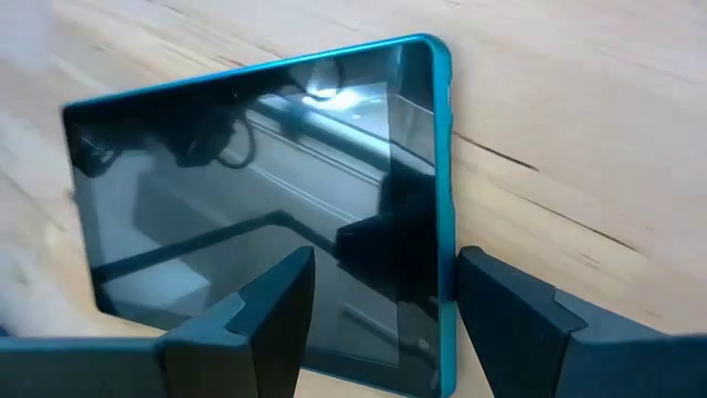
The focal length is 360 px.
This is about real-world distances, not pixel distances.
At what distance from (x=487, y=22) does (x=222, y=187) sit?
9.7cm

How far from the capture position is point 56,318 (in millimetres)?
220

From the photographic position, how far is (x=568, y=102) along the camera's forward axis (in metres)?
0.084

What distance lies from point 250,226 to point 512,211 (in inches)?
3.30

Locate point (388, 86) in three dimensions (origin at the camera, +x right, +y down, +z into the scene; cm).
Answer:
(0.9, -3.0, 9.4)

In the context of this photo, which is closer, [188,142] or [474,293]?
[474,293]

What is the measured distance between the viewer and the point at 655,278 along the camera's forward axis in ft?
0.272

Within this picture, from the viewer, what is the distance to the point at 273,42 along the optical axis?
117 mm

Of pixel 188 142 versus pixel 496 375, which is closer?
pixel 496 375

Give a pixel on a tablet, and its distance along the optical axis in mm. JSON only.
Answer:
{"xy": [265, 199], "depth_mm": 119}

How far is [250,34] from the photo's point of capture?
12.1 centimetres

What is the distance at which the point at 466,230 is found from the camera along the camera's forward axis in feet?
0.328

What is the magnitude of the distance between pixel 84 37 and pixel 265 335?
17.6cm

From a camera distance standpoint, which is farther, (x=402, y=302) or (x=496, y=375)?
(x=402, y=302)

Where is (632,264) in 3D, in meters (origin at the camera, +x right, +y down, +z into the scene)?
(0.067, 0.015, 0.085)

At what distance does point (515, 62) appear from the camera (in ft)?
0.285

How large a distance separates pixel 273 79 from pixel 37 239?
0.206 metres

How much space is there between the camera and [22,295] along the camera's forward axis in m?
0.235
